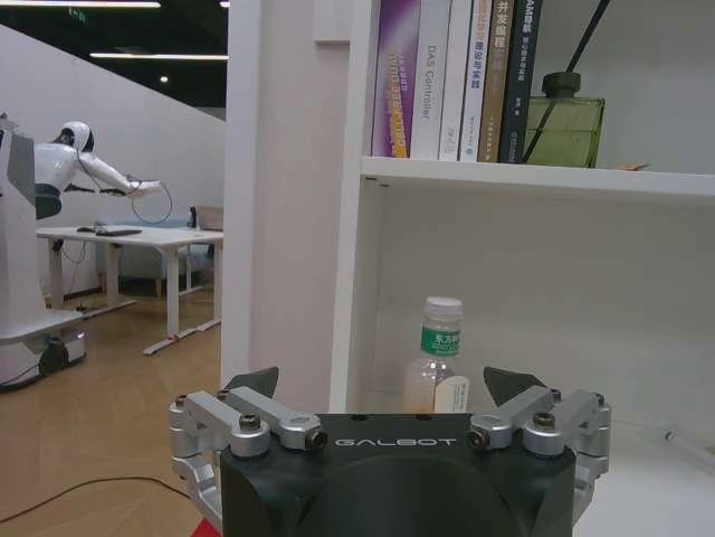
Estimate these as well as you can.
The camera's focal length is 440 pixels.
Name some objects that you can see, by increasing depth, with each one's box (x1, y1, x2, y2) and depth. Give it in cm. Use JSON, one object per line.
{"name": "white shelf", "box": [361, 157, 715, 206], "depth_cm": 40.5}
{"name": "book", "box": [439, 0, 474, 161], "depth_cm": 44.7}
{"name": "book", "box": [459, 0, 493, 162], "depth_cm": 44.7}
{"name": "book", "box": [498, 0, 543, 163], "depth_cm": 44.8}
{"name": "book", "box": [478, 0, 514, 162], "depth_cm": 45.3}
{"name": "clear plastic bottle", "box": [404, 296, 469, 414], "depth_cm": 45.8}
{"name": "book", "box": [372, 0, 420, 158], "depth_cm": 46.1}
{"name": "book", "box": [410, 0, 451, 160], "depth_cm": 46.3}
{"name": "green glass diffuser bottle", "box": [524, 72, 606, 168], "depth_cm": 49.9}
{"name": "white desk", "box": [574, 423, 715, 537], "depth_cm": 50.7}
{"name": "white shelf", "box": [0, 310, 83, 345], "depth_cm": 240.0}
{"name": "white desk", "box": [37, 225, 223, 355], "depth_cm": 293.9}

